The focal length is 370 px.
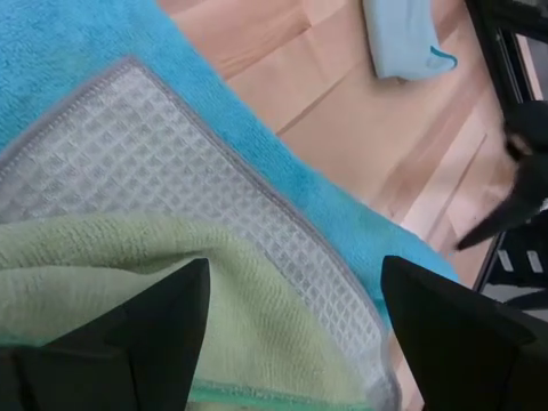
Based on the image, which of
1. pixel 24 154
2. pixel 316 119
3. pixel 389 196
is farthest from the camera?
pixel 389 196

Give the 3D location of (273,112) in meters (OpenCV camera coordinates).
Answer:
(-0.001, -0.060, 0.240)

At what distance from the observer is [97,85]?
0.16 metres

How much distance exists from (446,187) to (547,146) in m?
0.13

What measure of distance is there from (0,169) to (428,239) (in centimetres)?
33.9

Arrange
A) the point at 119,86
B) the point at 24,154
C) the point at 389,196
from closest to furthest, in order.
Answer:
the point at 24,154
the point at 119,86
the point at 389,196

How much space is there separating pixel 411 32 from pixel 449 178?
15.3 centimetres

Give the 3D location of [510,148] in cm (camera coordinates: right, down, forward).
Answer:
(19.2, -4.6, 30.5)

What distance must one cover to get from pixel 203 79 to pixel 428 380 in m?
0.18

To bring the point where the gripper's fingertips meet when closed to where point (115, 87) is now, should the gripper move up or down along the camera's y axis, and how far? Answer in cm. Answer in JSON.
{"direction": "up", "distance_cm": 7.2}

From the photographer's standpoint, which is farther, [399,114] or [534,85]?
[534,85]

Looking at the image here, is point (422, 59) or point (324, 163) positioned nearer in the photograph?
point (324, 163)

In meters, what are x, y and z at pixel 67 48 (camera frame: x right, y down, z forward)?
(-0.092, -0.070, 0.160)

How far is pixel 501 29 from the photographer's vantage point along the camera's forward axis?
18.12 inches

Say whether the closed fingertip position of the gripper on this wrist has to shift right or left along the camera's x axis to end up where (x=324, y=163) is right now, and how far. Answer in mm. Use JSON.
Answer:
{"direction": "right", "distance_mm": 30}

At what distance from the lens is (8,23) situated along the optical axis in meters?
0.15

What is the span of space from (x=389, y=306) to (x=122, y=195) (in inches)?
4.52

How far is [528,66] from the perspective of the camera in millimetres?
547

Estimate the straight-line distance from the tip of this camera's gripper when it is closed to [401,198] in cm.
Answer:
24.8

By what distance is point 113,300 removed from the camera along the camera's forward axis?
125 mm

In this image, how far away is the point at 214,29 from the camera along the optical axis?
21.5cm

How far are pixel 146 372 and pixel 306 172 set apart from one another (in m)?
0.19

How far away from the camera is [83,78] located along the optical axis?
16.2cm

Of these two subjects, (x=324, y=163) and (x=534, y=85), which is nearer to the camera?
(x=324, y=163)

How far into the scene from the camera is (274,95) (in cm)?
24.2

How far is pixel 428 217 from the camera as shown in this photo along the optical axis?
0.36 metres

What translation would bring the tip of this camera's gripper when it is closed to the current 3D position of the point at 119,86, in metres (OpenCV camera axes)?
(-0.074, -0.073, 0.051)
